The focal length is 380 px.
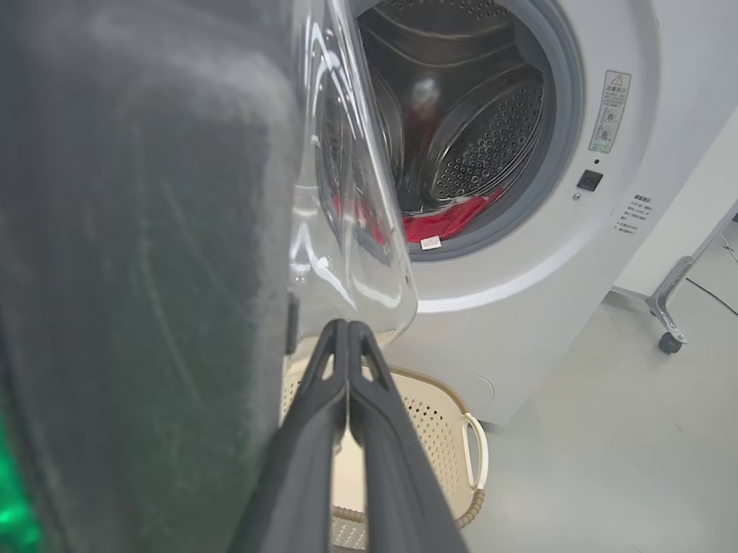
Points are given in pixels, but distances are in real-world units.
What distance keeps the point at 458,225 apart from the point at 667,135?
0.786 feet

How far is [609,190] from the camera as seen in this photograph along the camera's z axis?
1.477 feet

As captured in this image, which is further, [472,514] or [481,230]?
[481,230]

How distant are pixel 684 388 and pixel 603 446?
0.422 m

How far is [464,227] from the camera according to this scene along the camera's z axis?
514mm

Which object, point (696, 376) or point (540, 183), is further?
point (696, 376)

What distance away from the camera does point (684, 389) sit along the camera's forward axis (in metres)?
0.963

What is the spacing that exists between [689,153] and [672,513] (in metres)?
0.630

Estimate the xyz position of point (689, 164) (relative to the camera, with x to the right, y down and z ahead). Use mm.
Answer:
(349, -122, 418)

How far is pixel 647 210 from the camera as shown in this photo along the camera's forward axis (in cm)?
44.6

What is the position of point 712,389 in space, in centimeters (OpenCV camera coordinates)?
(91.4, 30.0, 99.0)

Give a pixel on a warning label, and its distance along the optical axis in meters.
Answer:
(610,111), 0.415 meters

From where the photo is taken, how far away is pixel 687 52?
14.31 inches

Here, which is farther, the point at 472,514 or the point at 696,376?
the point at 696,376

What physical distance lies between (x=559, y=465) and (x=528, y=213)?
484 mm

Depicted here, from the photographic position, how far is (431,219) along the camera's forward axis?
54.3 cm

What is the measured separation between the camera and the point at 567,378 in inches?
34.76

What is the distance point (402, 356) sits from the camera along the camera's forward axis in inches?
23.94
